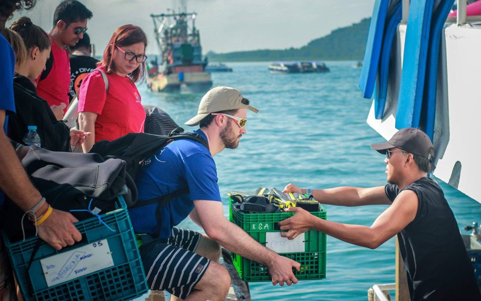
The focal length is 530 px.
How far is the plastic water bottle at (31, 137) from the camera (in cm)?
297.5
